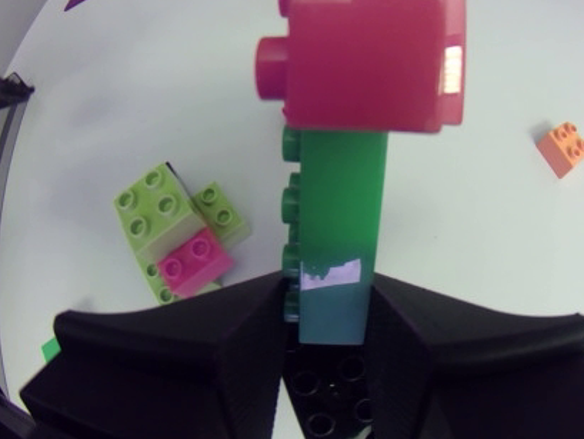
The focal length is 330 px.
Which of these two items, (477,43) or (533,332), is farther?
(477,43)

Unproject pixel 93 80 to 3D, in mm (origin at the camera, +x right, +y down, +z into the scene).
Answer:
(-204, -131, 260)

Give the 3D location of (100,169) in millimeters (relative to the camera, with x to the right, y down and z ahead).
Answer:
(-147, -34, 216)

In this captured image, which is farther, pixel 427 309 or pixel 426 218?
pixel 426 218

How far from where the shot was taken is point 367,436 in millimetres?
93

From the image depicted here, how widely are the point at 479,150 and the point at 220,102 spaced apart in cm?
18.6

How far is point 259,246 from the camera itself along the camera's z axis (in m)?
0.181

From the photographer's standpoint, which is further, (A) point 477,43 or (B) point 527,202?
(A) point 477,43

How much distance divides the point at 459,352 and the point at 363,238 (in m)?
0.045

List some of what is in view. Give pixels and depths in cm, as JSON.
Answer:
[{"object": "long green brick", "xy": [334, 215], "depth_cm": 8.3}, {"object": "red brick", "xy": [363, 43], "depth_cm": 5.4}]

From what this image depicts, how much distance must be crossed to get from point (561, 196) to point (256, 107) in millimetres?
228

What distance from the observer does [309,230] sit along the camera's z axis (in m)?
0.086

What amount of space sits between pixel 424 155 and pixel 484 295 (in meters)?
0.095

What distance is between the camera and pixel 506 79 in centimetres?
20.8

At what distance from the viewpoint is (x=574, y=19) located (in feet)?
0.792

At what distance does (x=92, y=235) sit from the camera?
0.646ft

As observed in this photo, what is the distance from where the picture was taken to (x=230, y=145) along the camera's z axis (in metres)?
0.209

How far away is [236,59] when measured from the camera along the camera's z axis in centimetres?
24.1
